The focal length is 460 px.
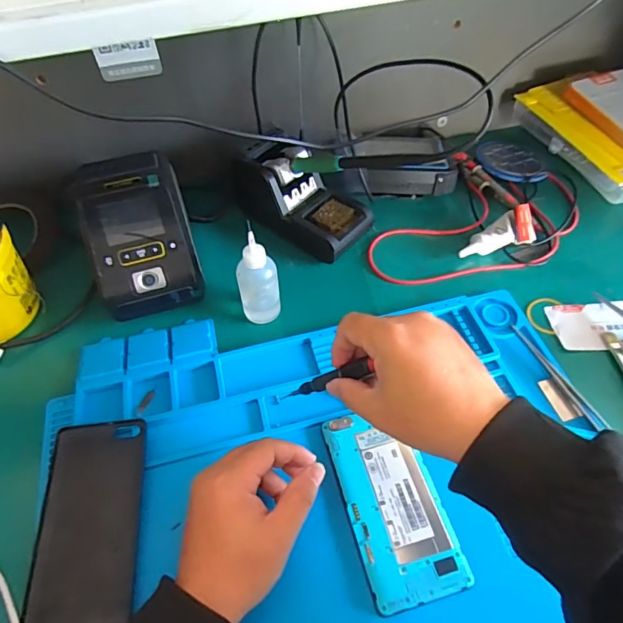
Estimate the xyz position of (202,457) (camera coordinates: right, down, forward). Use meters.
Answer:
(-0.089, 0.118, 0.375)

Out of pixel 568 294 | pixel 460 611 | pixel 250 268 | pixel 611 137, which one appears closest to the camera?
pixel 460 611

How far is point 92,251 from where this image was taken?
41.2cm

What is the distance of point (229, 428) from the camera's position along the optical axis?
391mm

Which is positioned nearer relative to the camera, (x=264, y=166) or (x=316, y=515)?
(x=316, y=515)

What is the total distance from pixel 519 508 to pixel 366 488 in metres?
0.14

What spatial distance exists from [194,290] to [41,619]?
26.9 centimetres

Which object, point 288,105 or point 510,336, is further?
point 288,105

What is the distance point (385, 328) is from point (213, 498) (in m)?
0.15

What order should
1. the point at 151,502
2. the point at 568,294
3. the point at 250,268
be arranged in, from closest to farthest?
the point at 151,502 < the point at 250,268 < the point at 568,294

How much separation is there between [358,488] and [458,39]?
50.3 centimetres

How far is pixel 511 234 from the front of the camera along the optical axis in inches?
19.61

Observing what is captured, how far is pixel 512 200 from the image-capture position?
54.3 cm

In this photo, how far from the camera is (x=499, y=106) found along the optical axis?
0.62m

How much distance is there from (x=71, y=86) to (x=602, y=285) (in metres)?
0.58

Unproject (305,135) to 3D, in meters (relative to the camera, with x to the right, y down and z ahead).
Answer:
(-0.007, -0.202, 0.527)

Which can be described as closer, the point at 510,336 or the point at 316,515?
the point at 316,515

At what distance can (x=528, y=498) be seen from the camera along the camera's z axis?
0.23 m

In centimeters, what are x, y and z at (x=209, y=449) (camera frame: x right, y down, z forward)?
(-8.4, 11.4, 38.1)

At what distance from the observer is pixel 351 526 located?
341 millimetres

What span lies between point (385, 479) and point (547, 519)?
0.15m

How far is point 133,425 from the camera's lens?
0.38m

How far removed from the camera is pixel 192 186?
0.56 metres
